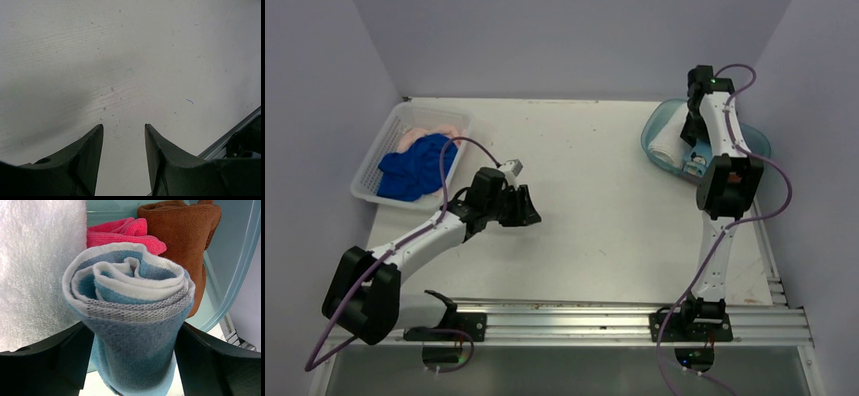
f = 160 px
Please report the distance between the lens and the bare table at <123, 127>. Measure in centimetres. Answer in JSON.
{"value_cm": 24.2}
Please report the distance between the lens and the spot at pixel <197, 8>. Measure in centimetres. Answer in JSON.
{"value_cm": 29.0}
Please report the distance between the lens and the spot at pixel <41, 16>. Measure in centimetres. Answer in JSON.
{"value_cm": 16.8}
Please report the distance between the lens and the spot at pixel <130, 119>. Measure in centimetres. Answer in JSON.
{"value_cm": 24.7}
